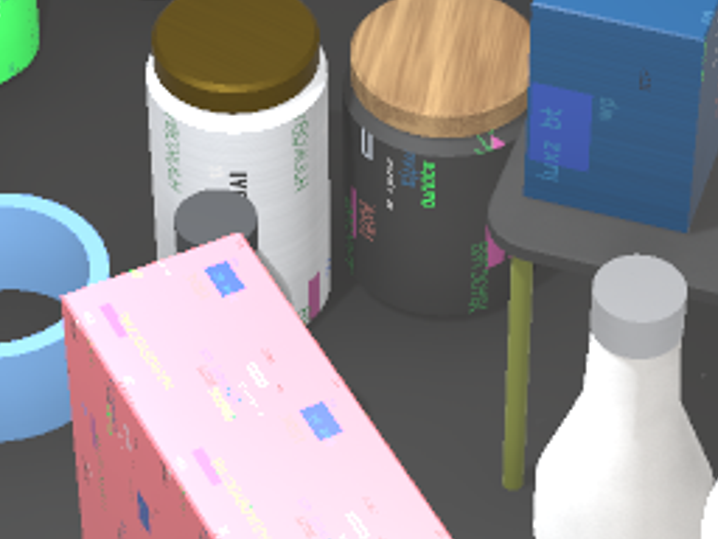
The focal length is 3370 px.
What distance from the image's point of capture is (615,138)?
46.31 inches

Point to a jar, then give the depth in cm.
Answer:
[430,147], 130.9 cm

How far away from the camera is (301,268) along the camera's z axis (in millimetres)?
1344

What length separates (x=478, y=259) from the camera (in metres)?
1.35

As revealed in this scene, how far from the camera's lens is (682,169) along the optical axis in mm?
1176

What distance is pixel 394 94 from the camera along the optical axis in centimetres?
130.4

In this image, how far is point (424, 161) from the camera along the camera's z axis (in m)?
1.31
